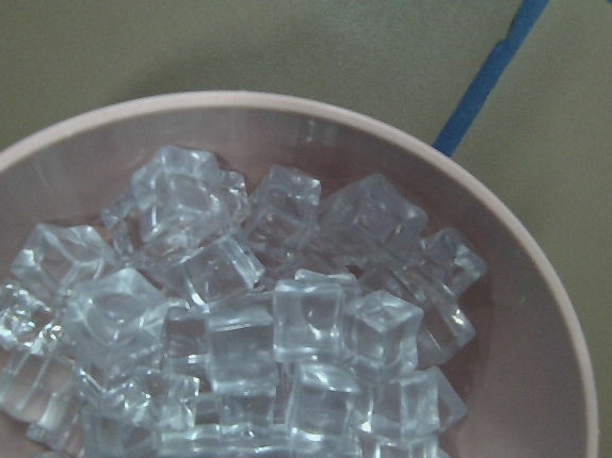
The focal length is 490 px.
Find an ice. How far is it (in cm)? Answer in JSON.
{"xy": [58, 258], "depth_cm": 15.7}
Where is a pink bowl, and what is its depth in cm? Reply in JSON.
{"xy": [525, 444], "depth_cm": 16.0}
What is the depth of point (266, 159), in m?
0.158
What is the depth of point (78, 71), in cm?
20.1
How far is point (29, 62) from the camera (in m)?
0.199
